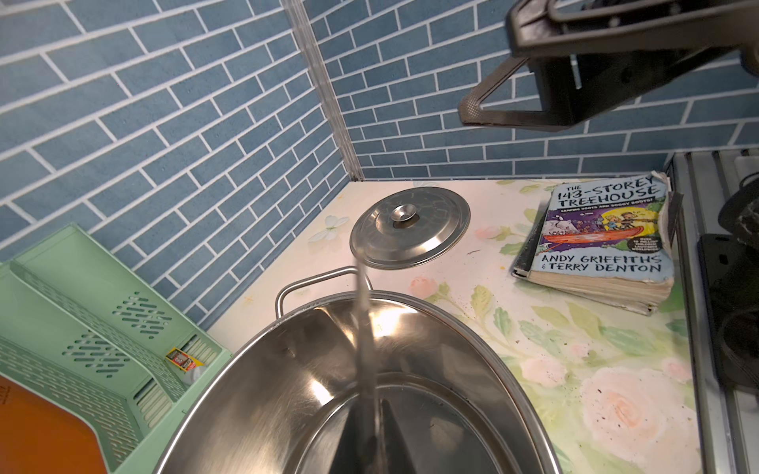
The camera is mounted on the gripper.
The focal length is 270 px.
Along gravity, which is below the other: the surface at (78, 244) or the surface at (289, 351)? The surface at (289, 351)
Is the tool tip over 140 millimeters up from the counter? Yes
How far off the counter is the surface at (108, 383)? 51 millimeters
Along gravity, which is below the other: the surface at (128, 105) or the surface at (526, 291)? The surface at (526, 291)
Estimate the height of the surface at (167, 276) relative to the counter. 119 millimeters
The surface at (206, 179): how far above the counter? 214 millimeters
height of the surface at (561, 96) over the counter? 262 millimeters
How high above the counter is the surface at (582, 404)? 0 millimeters
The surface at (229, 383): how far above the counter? 161 millimeters
